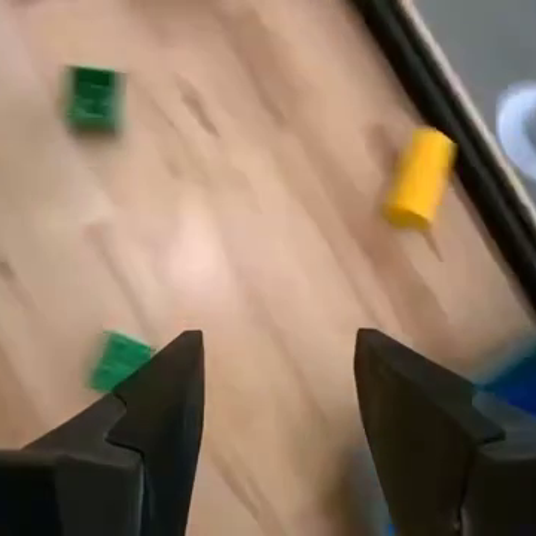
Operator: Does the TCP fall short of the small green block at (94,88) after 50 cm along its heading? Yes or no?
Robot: No.
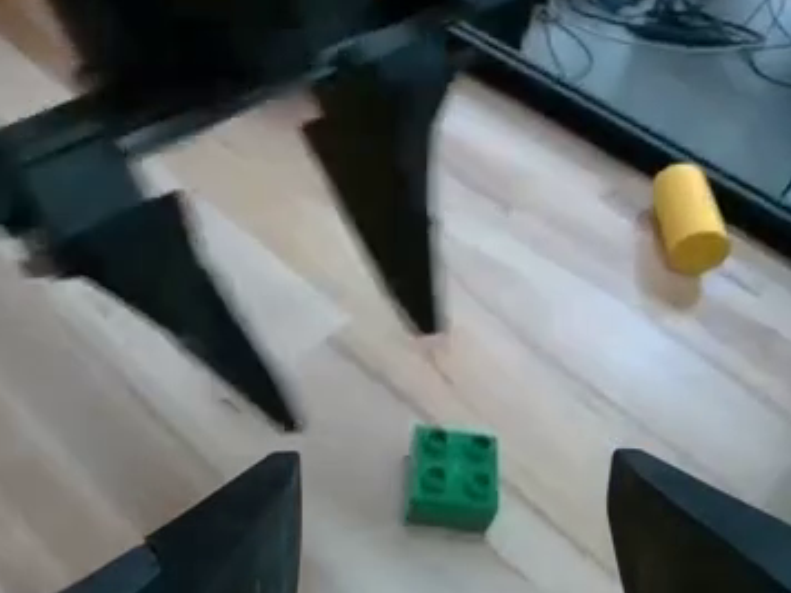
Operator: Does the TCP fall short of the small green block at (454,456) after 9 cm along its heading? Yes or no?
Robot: Yes.
